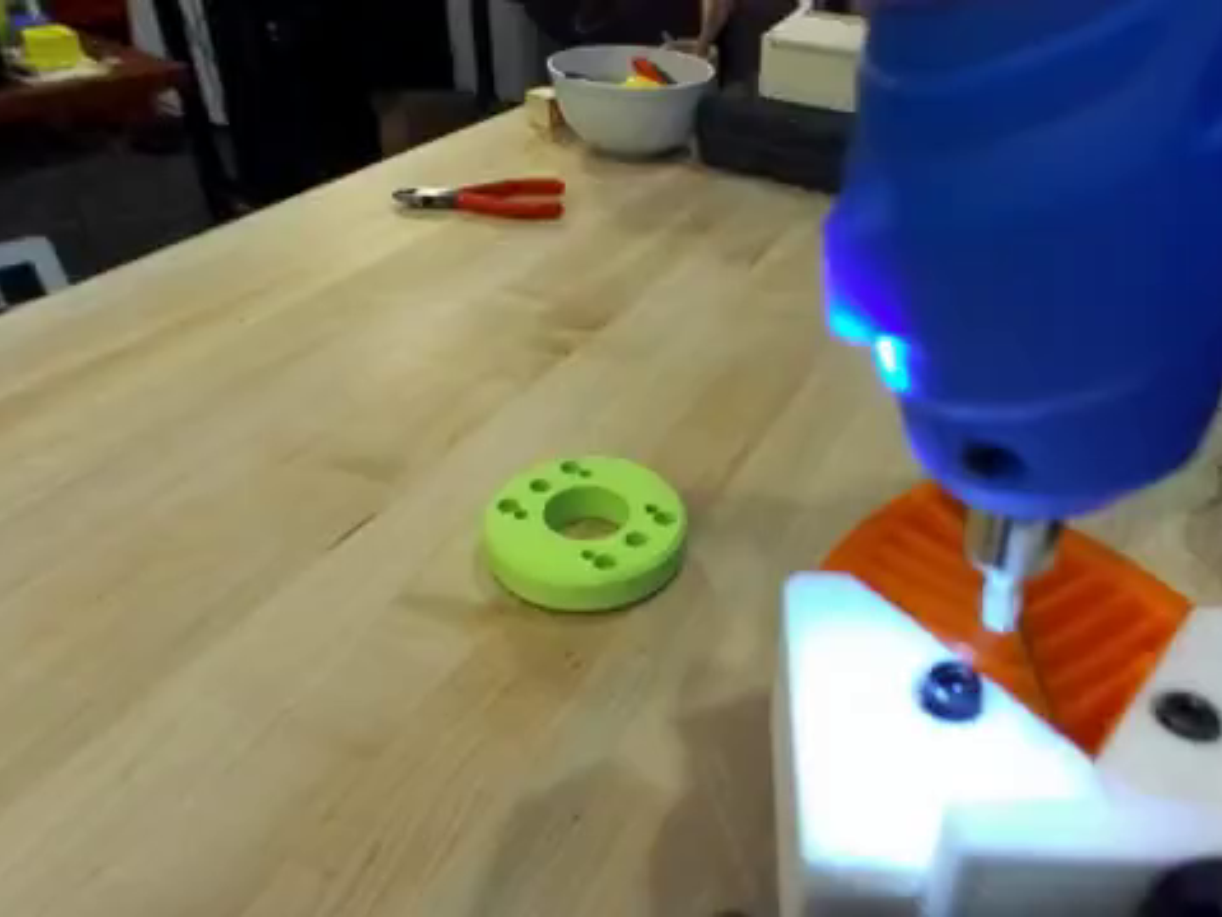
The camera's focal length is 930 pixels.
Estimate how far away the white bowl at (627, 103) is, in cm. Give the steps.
Physical size ≈ 12.6 cm
Edges: (557, 97), (699, 104)
Size in pixels = √((699 − 557)² + (104 − 97)²) = 142 px
Depth = focal length × physical size / size in pixels = 930 × 12.6 / 142 = 82.5 cm
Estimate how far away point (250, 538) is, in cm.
41.1
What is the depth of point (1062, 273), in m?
0.080
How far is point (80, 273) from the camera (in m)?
2.488
